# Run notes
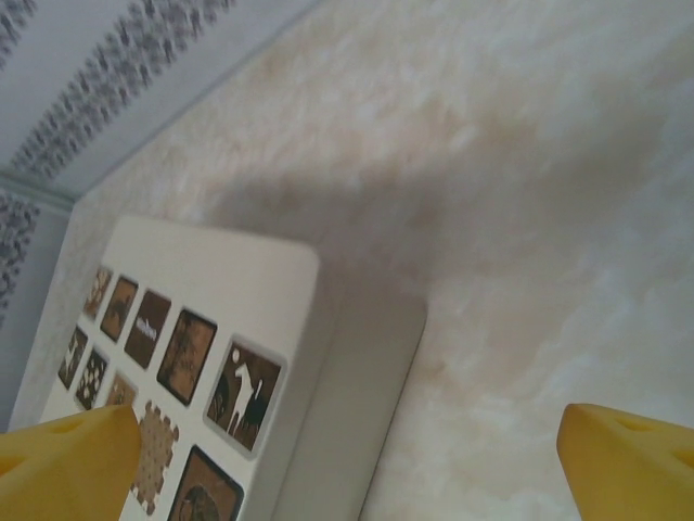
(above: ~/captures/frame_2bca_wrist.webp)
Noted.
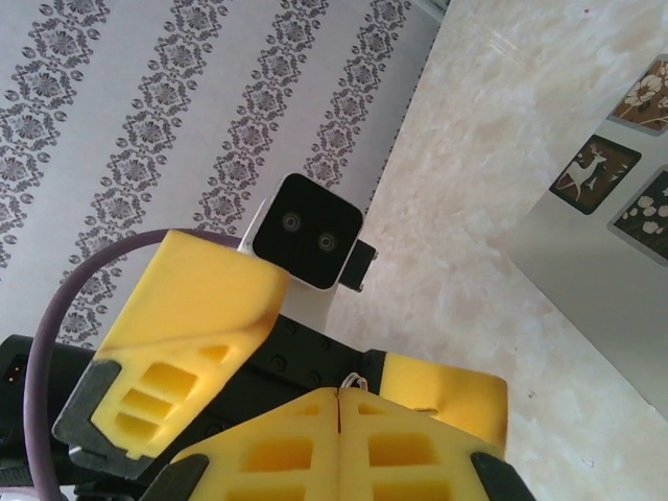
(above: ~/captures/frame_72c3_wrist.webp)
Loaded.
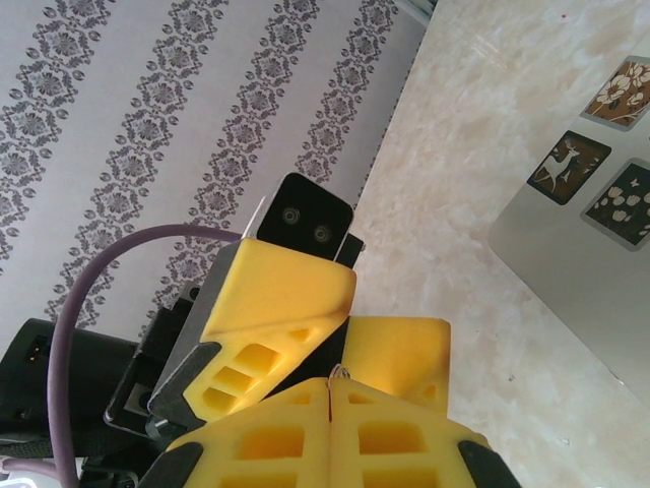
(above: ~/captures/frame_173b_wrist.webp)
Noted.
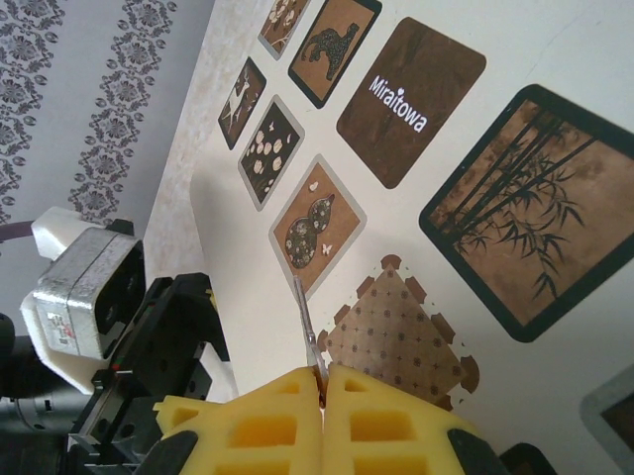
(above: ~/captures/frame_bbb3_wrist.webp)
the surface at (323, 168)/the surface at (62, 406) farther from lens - The surface at (62, 406).
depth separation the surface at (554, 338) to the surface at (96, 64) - 51 centimeters.
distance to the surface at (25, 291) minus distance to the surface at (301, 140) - 45 centimeters.
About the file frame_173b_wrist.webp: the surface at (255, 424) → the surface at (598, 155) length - 24 centimeters.
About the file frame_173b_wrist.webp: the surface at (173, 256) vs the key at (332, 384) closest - The key at (332, 384).
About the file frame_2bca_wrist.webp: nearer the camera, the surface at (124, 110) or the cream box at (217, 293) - The cream box at (217, 293).
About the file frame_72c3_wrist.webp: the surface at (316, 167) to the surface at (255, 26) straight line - 23 centimeters.
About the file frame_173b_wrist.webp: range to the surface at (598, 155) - 22 centimeters.
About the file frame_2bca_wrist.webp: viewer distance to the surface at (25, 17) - 48 centimeters.
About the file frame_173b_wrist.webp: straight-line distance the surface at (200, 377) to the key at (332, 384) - 4 centimeters.
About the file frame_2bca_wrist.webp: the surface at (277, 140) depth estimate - 38 centimeters.
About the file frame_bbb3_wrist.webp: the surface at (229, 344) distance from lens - 16 centimeters.
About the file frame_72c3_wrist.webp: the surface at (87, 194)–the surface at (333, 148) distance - 38 centimeters.
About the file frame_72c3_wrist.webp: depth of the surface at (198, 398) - 9 centimeters.
